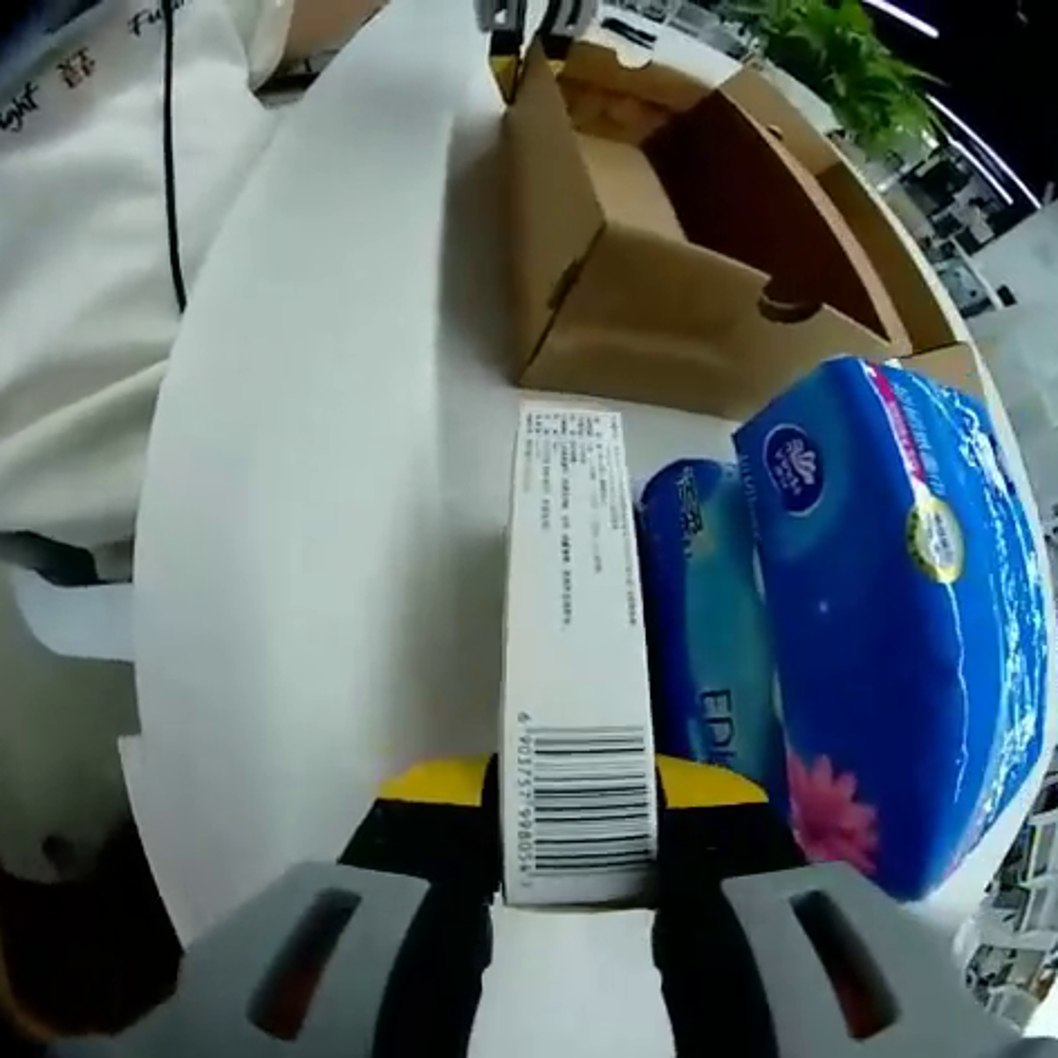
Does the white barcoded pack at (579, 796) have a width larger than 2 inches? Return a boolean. false
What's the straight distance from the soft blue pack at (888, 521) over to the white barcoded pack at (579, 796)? about 3.4 inches
